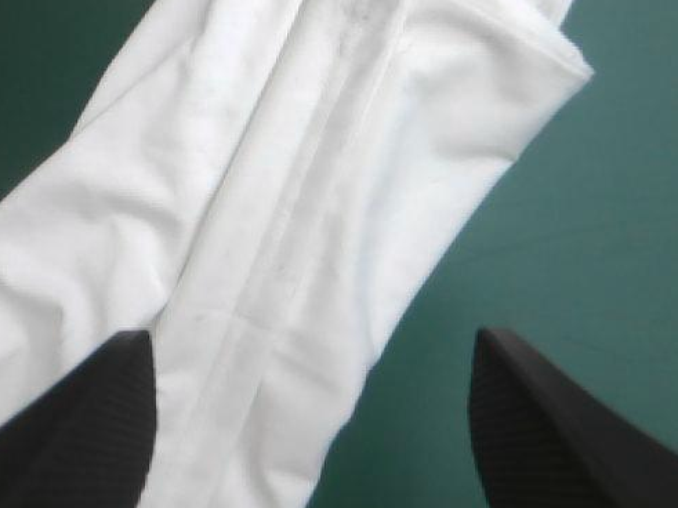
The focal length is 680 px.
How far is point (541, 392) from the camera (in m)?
0.093
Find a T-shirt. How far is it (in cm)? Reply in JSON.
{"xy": [276, 177], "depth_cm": 29.3}
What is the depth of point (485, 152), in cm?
29.1
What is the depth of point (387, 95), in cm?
28.8
